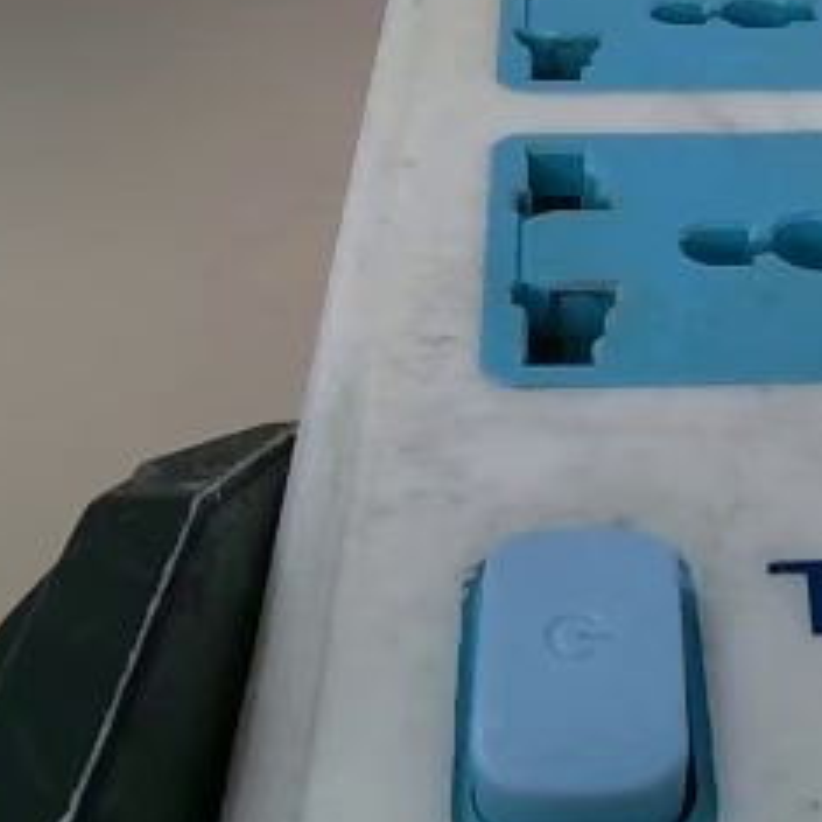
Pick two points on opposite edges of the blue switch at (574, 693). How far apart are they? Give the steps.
Actual size: about 1.1 cm
Edge pixels: (463, 690), (697, 698)
Size in the image = sqrt((697 - 463)^2 + (698 - 690)^2) = 234 px
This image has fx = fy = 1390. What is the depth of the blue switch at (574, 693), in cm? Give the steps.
Distance from the camera = focal length * actual size / size in the image = 1390 * 1.1 / 234 = 6.5 cm
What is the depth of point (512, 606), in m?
0.070
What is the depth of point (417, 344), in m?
0.093
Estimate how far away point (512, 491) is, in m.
0.081
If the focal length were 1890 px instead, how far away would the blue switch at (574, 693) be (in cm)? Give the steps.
Distance from the camera = focal length * actual size / size in the image = 1890 * 1.1 / 234 = 8.9 cm
